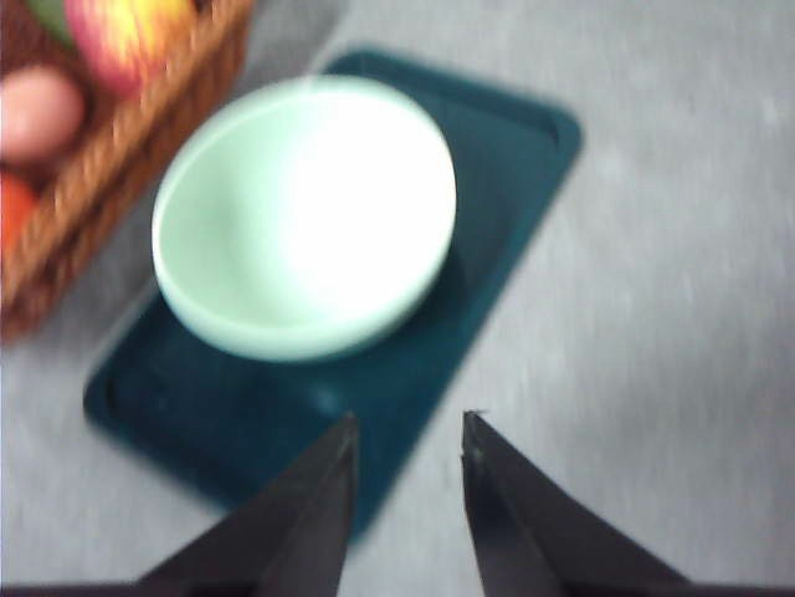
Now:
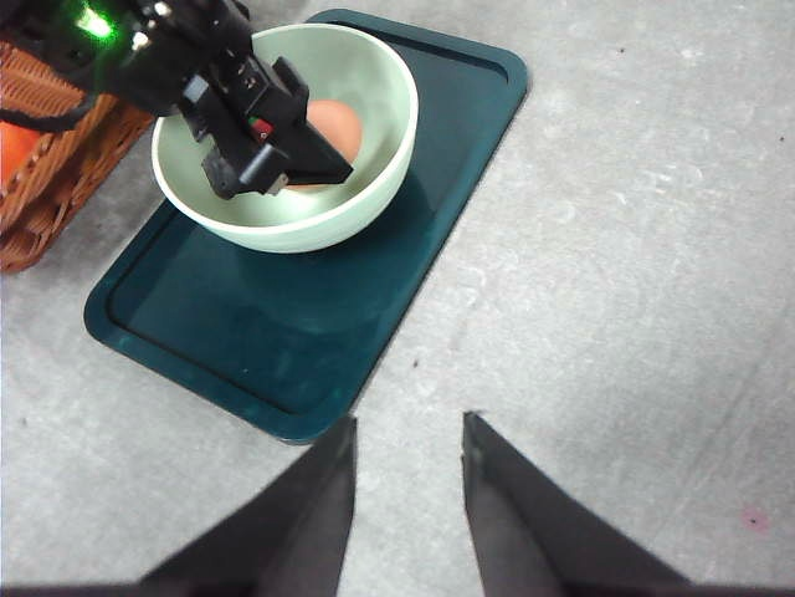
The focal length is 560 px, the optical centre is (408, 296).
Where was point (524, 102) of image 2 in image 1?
[577, 163]
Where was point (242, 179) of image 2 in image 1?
moved
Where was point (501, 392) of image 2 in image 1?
hidden
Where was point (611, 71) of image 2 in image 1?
[678, 129]
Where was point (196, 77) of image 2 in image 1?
moved
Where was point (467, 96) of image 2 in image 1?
[511, 155]
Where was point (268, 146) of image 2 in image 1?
moved
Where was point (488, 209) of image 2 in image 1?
[533, 294]
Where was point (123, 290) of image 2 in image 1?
[127, 373]
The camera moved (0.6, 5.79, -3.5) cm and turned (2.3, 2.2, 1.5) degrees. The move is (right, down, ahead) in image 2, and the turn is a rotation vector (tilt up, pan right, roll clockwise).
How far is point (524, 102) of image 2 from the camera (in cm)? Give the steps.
Same point in image 1: (577, 163)
Lens distortion: small
With the camera's turn undone = (577, 163) rotated by (-2.3, -2.2, -1.5) degrees = (549, 184)
Shift in y = 184 - 102 = 82 px
Pixels from centre = 184 - 296 = -112 px
Depth = (focal length * move down - pixels from centre * move ahead) / shift = (560 * 5.79 - (-112) * (-3.5)) / 82 = (3242.4 - 392) / 82 = 2850.4 / 82 = 34.8 cm
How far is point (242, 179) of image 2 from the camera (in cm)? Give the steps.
Same point in image 1: it moved, so can't triangulate
Depth by eye: about 23.4 cm
